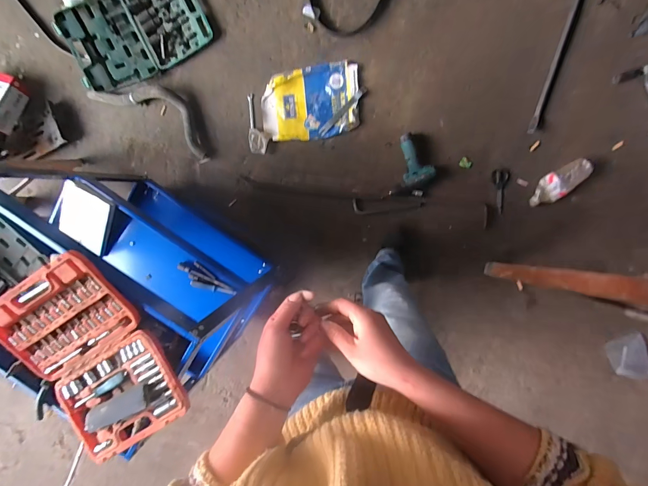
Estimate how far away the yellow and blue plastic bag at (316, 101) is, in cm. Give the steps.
Edge pixels: (261, 101), (359, 102)
Actual size ~ 36.1 cm
Size in pixels = sqrt((359 - 261)**2 + (102 - 101)**2) = 98 px
Focal length ~ 330 px
Depth = focal length * actual size / size in pixels = 330 * 36.1 / 98 = 121.6 cm
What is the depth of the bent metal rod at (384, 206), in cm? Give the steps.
Edge pixels: (351, 204), (424, 206)
Actual size ~ 27.4 cm
Size in pixels = sqrt((424 - 351)**2 + (206 - 204)**2) = 73 px
Depth = focal length * actual size / size in pixels = 330 * 27.4 / 73 = 123.9 cm
